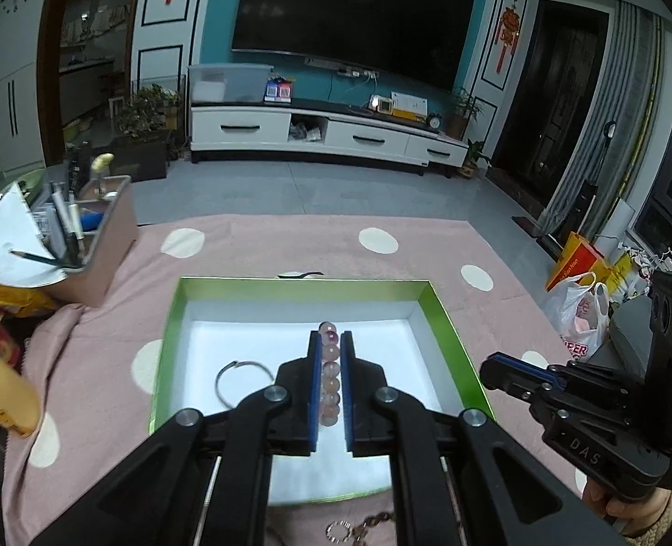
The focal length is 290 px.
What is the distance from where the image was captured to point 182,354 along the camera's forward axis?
24.1cm

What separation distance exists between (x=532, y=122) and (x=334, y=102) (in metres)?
2.034

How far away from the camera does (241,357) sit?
278 millimetres

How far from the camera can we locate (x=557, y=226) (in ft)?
5.715

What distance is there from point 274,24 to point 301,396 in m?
1.981

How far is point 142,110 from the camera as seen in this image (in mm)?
1203

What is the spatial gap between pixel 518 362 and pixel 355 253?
327 mm

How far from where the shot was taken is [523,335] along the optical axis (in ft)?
1.275

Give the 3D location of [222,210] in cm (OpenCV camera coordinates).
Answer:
(-52.8, -29.0, 123.4)

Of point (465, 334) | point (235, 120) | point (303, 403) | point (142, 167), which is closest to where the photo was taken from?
point (303, 403)

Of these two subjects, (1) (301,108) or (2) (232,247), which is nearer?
(2) (232,247)

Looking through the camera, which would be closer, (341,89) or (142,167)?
(142,167)

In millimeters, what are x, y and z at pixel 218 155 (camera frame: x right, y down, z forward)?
(-737, -741, 1575)

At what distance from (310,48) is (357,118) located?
23.26 inches

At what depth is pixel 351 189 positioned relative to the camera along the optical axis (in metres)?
1.640

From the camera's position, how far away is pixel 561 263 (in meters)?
1.203

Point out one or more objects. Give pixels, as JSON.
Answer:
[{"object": "pink bead bracelet", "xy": [330, 371]}, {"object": "small ring", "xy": [339, 530]}]

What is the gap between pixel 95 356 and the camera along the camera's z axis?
22.3 centimetres
